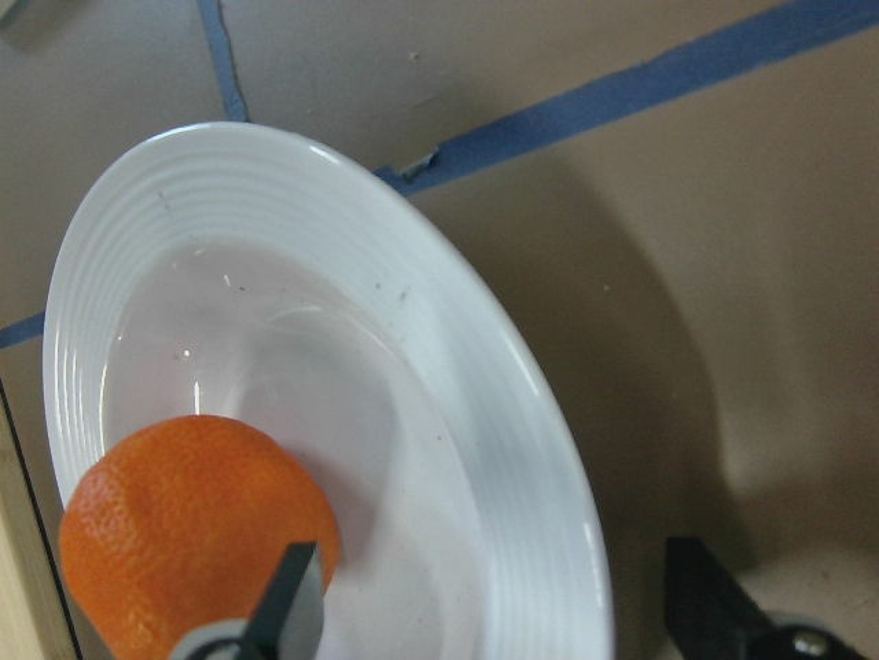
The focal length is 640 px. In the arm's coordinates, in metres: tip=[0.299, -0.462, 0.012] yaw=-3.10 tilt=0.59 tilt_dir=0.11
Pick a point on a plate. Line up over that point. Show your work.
Plate: at (453, 358)
Going straight down, the gripper lands at: (489, 560)
Gap right in the image ≈ 0.001 m
Gap up in the image ≈ 0.055 m
Image right, in the arm's axes = (cos(yaw), sin(yaw)) = (cos(-3.10), sin(-3.10)) = (-0.999, -0.042)
Image up, in the arm's axes = (-sin(yaw), cos(yaw)) = (0.042, -0.999)
Move = gap right · image right + gap up · image up = 0.001 · (-0.999, -0.042) + 0.055 · (0.042, -0.999) = (0.001, -0.055) m
New position = tip + move = (0.299, -0.462) + (0.001, -0.055) = (0.300, -0.517) m
Length of the move = √(0.001² + (-0.055)²) = 0.055 m
Lined up already (within 0.02 m)? 0.055 ≥ 0.02, so no
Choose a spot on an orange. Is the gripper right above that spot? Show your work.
Orange: at (194, 536)
Going straight down, the gripper lands at: (489, 560)
Gap right in the image ≈ -0.068 m
Gap up in the image ≈ 0.005 m
Image right, in the arm's axes = (cos(yaw), sin(yaw)) = (cos(-3.10), sin(-3.10)) = (-0.999, -0.042)
Image up, in the arm's axes = (-sin(yaw), cos(yaw)) = (0.042, -0.999)
Move = gap right · image right + gap up · image up = -0.068 · (-0.999, -0.042) + 0.005 · (0.042, -0.999) = (0.068, -0.002) m
New position = tip + move = (0.299, -0.462) + (0.068, -0.002) = (0.367, -0.464) m
Length of the move = √(0.068² + (-0.002)²) = 0.068 m
Lined up (within 0.02 m)? 0.068 ≥ 0.02, so no
